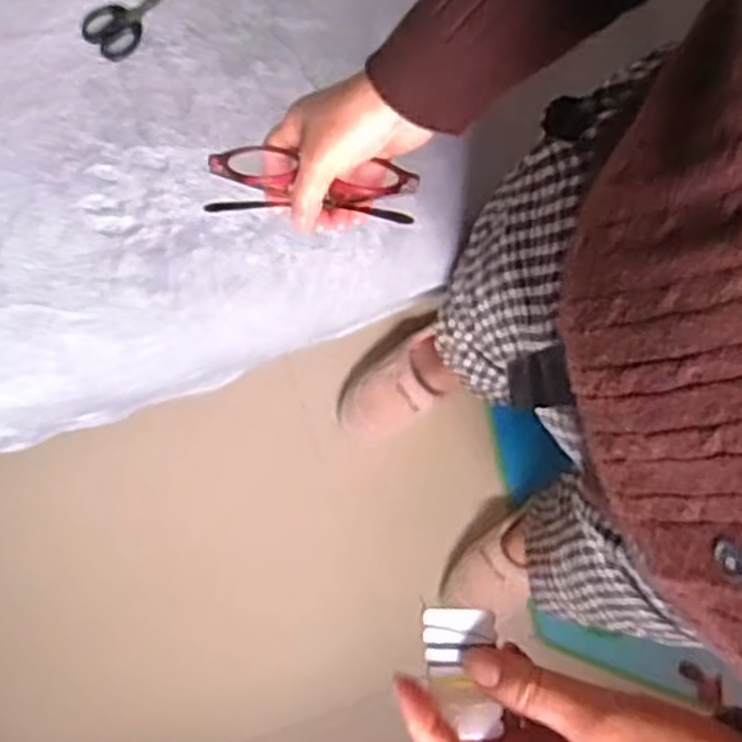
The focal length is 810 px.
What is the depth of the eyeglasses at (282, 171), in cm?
53.2
